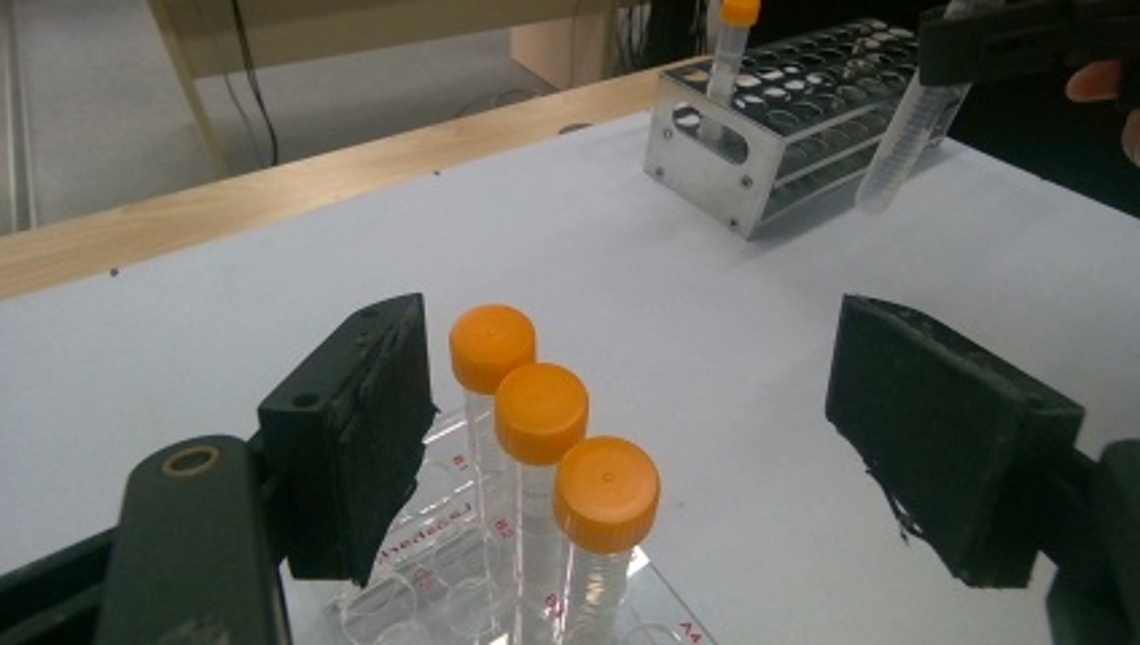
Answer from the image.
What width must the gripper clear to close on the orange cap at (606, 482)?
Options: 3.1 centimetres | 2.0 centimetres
2.0 centimetres

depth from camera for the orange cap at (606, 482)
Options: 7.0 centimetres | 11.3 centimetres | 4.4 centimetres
11.3 centimetres

